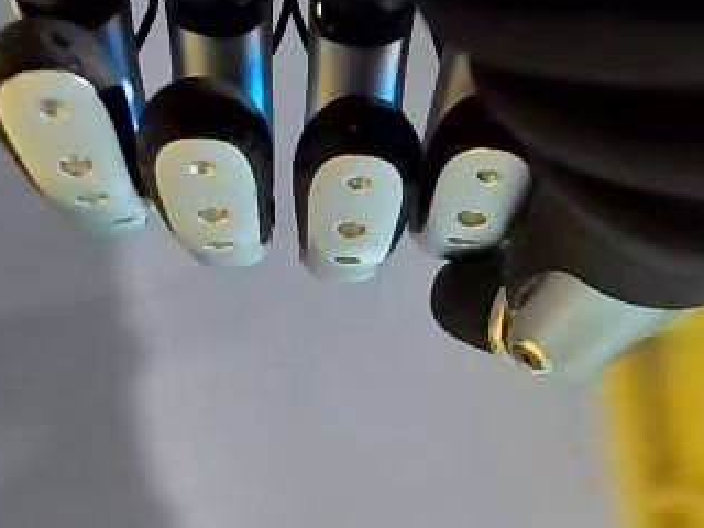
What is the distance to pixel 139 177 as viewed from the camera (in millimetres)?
112

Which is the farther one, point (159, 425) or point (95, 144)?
point (159, 425)

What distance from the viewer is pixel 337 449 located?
2.521ft

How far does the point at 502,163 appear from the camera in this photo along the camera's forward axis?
0.277 ft

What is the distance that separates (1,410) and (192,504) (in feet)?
0.684

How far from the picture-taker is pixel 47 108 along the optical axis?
0.317 feet

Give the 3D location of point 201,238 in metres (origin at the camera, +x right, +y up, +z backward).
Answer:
(-0.026, 0.004, -0.114)

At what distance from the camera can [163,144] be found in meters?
0.094

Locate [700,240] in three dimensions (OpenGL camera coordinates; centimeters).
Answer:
(3.5, 0.2, -6.6)

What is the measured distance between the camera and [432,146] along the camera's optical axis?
0.090 metres

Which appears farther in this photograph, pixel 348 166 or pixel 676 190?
pixel 348 166

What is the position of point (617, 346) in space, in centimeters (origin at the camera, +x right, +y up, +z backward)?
(3.7, -1.1, -9.0)

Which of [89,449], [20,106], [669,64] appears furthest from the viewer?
[89,449]

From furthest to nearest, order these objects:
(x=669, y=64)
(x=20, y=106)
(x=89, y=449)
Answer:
(x=89, y=449)
(x=20, y=106)
(x=669, y=64)

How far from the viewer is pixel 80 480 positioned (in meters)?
0.655

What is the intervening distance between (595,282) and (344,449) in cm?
72.5

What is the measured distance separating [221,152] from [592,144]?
5.1 cm

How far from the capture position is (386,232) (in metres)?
0.110

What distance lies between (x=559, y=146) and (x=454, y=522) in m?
0.841

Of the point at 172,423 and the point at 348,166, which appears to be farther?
the point at 172,423

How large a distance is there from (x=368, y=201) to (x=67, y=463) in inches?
25.57

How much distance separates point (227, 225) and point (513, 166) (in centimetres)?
4.9

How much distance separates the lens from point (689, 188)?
0.202ft
